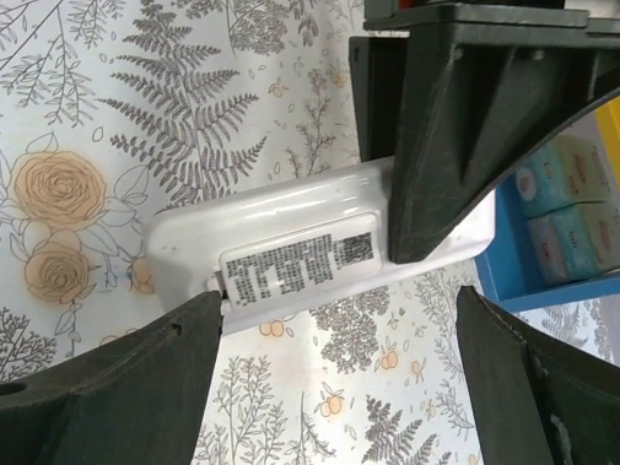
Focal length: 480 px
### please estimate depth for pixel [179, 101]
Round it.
approximately 29 cm

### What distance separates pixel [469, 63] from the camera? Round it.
approximately 15 cm

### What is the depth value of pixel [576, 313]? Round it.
approximately 52 cm

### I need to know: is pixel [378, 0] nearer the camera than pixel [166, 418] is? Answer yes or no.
no

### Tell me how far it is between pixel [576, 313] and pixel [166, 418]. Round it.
approximately 53 cm

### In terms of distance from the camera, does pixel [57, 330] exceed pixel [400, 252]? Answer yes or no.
yes

